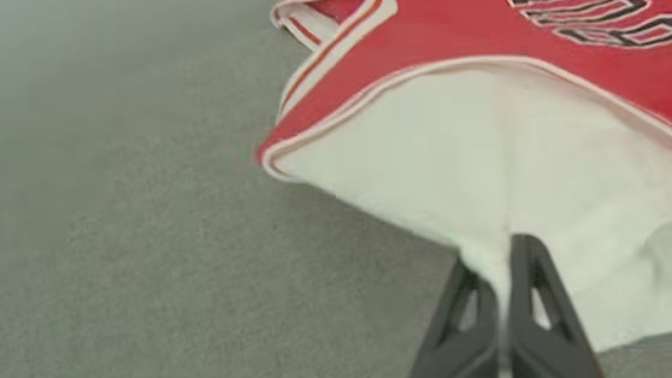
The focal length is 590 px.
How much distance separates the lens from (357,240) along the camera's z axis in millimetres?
283

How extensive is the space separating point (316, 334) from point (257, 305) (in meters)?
0.032

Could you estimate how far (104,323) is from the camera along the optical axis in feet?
0.997

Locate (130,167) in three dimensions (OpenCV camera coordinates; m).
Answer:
(-0.104, -0.011, 0.344)

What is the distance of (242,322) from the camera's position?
0.282 m

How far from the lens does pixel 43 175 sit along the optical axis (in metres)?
0.361

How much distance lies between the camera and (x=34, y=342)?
0.311 meters

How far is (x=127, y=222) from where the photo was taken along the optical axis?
0.328 meters

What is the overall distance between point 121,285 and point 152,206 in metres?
0.042

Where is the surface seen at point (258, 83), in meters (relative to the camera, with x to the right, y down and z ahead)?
(-0.041, -0.059, 0.348)

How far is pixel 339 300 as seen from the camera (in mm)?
272

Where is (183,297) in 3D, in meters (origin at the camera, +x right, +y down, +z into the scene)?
(-0.067, 0.051, 0.297)

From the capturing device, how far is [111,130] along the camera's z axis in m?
0.363

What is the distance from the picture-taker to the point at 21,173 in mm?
366
